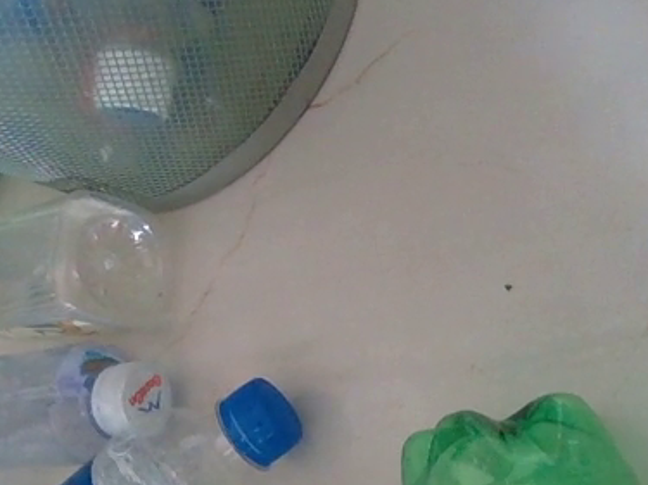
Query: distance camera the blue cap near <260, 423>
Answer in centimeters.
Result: 24.7 centimeters
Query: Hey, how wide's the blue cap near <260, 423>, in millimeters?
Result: 26 millimeters
